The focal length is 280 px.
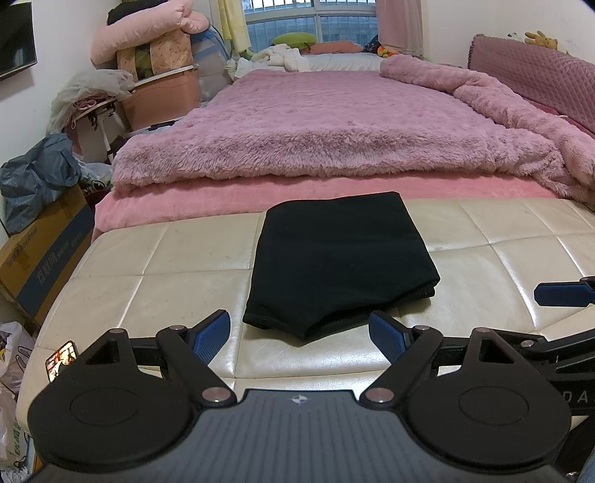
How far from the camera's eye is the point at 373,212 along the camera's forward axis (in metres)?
0.424

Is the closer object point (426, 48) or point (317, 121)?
point (317, 121)

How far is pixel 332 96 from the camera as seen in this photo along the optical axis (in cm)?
102.2

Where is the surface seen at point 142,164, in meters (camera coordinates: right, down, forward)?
(-0.354, -0.195, 0.548)

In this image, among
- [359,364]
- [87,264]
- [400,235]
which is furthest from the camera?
[87,264]

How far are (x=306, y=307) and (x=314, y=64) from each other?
2154mm

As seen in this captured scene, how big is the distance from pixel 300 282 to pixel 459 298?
0.219 metres

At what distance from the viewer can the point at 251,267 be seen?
415 millimetres

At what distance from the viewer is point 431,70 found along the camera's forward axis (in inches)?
48.91

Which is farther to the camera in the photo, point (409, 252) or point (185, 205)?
point (185, 205)

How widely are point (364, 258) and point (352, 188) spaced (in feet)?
0.791

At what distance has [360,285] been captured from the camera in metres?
0.321

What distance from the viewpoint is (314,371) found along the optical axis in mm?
281

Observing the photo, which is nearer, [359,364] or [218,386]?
[218,386]

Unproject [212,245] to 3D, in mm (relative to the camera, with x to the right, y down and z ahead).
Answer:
(-144, -7, 464)

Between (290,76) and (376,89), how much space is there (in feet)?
2.447

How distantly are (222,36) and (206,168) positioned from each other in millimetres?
1967

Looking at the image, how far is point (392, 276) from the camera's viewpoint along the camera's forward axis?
0.321 meters

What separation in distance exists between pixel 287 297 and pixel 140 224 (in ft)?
1.414

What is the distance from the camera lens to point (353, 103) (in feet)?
2.847

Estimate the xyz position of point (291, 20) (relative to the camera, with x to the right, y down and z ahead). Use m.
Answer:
(-0.053, -2.308, 2.097)

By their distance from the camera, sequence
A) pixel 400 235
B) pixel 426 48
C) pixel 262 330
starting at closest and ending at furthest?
pixel 262 330 < pixel 400 235 < pixel 426 48

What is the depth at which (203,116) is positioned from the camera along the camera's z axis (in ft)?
2.876
